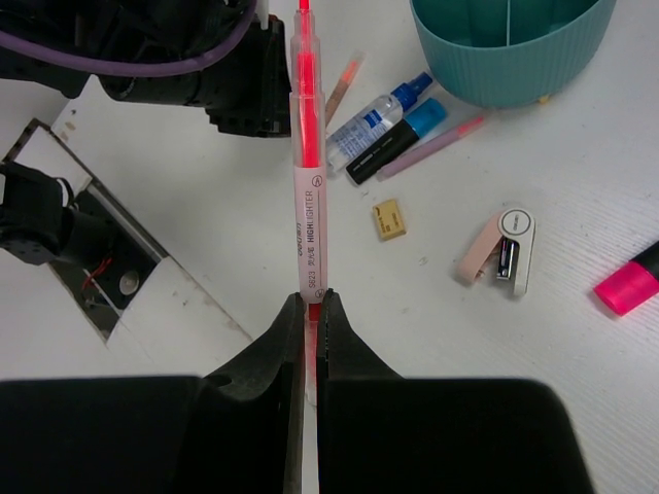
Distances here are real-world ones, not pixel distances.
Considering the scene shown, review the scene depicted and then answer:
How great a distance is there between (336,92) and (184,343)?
31.6cm

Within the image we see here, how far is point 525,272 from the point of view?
0.999 ft

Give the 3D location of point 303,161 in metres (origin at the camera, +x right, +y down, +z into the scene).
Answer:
(-0.008, -0.026, 0.117)

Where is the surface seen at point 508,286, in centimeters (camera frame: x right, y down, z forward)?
(14.2, 2.9, 32.5)

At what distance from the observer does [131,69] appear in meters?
0.24

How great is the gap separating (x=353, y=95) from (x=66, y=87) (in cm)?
27.1

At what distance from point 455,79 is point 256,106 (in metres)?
0.17

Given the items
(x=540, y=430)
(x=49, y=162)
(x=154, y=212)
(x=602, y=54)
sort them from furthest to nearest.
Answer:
(x=49, y=162) > (x=154, y=212) > (x=602, y=54) > (x=540, y=430)

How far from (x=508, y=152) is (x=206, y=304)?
33.2cm

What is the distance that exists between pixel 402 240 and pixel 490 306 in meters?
0.09

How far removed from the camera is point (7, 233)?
1.302ft

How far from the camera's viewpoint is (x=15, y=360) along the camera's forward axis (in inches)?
20.96

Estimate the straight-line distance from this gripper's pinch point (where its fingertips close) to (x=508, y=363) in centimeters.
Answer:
22.5

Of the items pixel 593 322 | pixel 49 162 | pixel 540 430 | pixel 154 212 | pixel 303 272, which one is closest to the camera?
pixel 540 430

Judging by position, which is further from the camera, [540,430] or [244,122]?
[244,122]

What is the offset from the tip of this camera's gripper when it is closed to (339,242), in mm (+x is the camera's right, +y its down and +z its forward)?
(13, -26, 245)

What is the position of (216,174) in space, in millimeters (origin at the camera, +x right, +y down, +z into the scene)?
(-135, -89, 479)

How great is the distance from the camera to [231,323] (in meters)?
0.42

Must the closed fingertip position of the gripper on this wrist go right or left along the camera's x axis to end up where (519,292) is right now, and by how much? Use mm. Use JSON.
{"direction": "right", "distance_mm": 150}

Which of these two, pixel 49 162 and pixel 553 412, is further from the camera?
pixel 49 162

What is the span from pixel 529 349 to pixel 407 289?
0.11m

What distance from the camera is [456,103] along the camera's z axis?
0.38 meters

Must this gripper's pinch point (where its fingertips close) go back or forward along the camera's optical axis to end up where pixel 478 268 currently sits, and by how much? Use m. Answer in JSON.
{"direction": "forward", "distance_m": 0.170}

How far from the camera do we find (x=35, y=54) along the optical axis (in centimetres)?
21.2

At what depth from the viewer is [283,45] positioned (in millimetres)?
349

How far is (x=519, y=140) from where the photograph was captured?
0.35 m

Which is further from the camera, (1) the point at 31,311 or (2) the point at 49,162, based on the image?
(2) the point at 49,162
